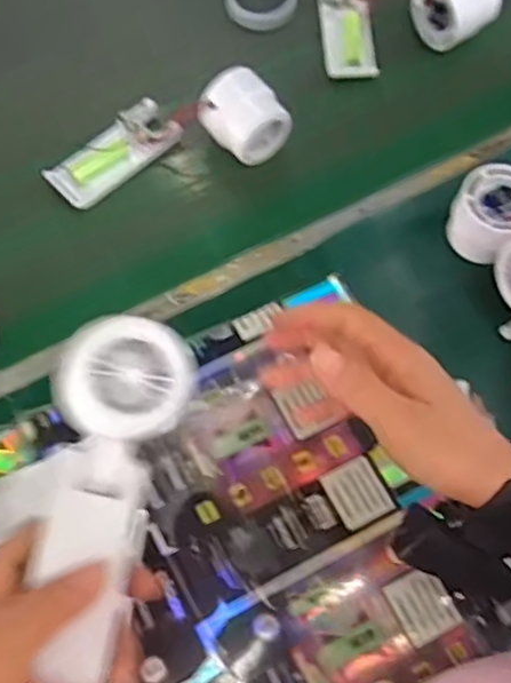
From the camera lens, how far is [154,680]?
1.321ft

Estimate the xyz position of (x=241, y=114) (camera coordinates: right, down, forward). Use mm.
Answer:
(-10, -167, 523)

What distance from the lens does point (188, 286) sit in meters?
0.510

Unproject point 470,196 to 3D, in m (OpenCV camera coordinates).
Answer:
(0.148, -0.099, 0.483)

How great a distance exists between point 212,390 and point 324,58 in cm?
31.3

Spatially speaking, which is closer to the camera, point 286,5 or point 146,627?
point 146,627

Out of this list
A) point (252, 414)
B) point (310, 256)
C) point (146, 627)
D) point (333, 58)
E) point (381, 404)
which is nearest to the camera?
point (381, 404)

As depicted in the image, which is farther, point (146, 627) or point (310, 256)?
point (310, 256)

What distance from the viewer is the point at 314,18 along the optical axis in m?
0.613

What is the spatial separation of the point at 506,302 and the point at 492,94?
0.772 feet

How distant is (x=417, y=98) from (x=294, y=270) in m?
0.211

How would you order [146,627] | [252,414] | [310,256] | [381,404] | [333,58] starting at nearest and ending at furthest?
[381,404]
[146,627]
[252,414]
[310,256]
[333,58]

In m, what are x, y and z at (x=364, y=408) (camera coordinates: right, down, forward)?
(0.053, 0.033, 0.337)

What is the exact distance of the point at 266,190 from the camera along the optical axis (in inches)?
23.28

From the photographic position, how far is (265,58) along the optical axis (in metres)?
0.606

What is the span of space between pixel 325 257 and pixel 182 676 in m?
0.301

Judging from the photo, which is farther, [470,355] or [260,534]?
[470,355]

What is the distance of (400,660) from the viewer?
0.405 m

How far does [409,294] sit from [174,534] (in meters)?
0.241

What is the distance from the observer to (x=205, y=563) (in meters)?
0.430

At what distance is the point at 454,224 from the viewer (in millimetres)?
503

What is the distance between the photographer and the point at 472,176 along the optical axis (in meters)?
0.488

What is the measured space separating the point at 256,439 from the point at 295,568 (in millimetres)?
87
